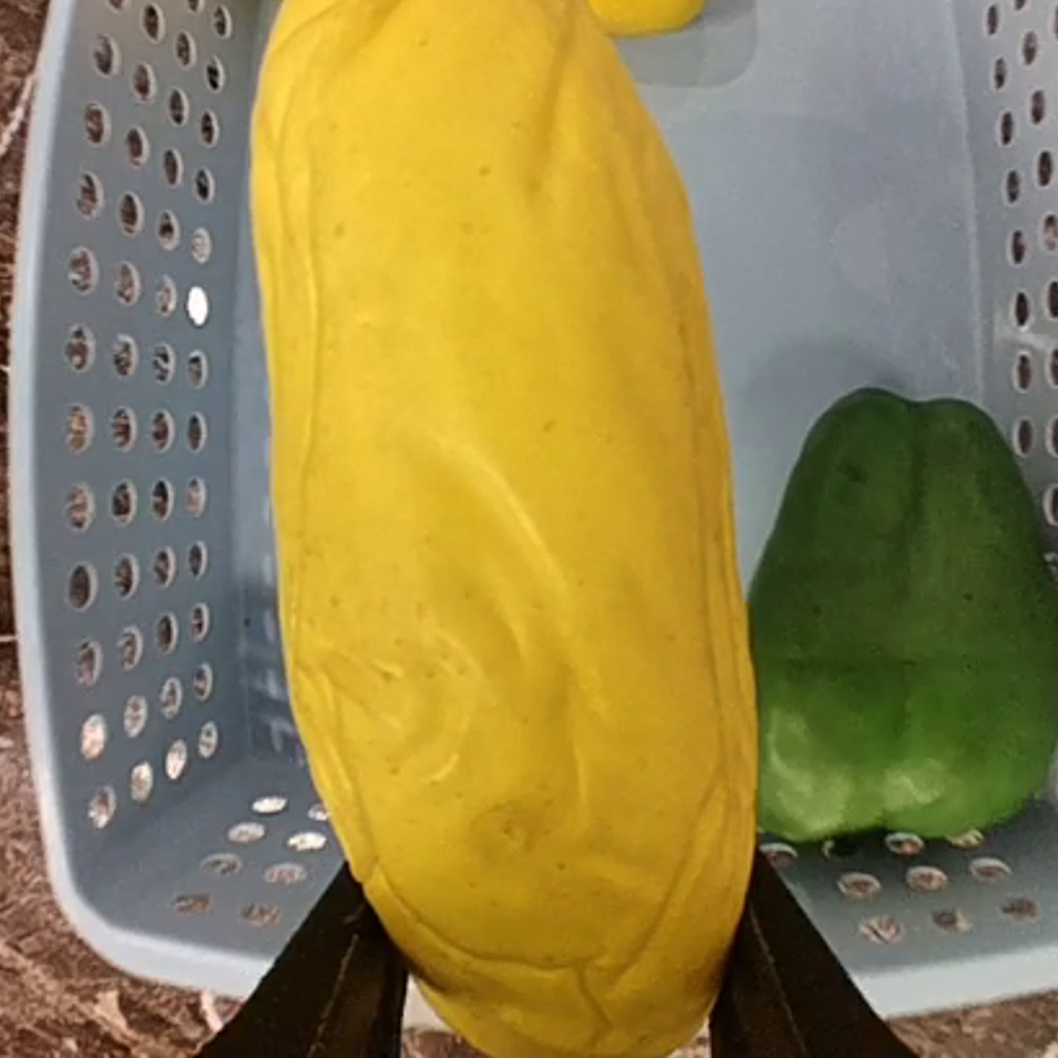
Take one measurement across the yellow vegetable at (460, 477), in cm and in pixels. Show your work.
Physical span ≈ 3.8 cm
Edges: (274, 498), (724, 449)
Apparent span = √((724 − 274)² + (498 − 449)²) = 453 px
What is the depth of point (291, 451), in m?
0.069
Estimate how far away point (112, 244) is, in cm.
15.8
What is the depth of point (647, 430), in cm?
6.6
